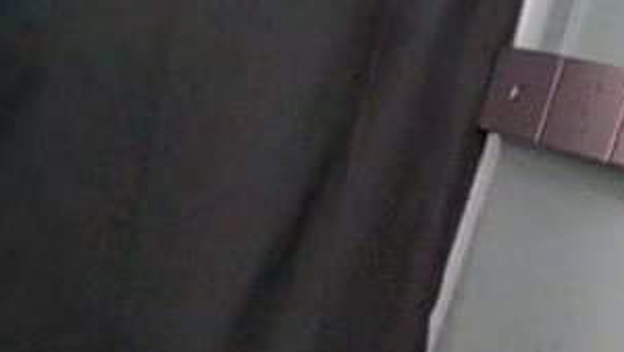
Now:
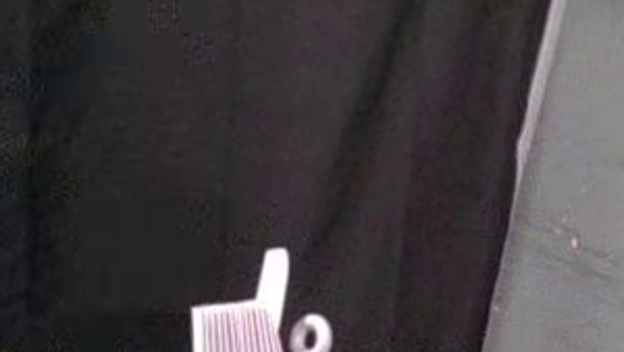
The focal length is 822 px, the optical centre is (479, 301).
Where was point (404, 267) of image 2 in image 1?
out of view
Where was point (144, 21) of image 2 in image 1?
[37, 170]
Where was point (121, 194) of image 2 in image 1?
out of view
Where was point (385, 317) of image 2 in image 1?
out of view
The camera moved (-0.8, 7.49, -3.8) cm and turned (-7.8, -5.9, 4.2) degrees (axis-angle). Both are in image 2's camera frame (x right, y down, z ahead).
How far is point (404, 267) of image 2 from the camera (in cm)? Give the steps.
Match in image 1: out of view, so can't triangulate
Depth by eye: about 96.3 cm
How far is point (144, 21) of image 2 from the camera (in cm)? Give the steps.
Match in image 1: (37, 170)
Lens distortion: small
With the camera's turn undone = (37, 170) rotated by (7.8, 5.9, -4.2) degrees = (118, 91)
Disparity in y = 91 - 21 = 70 px
Pixels from centre = 91 - 301 = -210 px
Depth = (focal length * move down - pixels from centre * move ahead) / disparity = (822 * 7.49 - (-210) * (-3.8)) / 70 = (6156.78 - 798) / 70 = 5358.78 / 70 = 76.6 cm
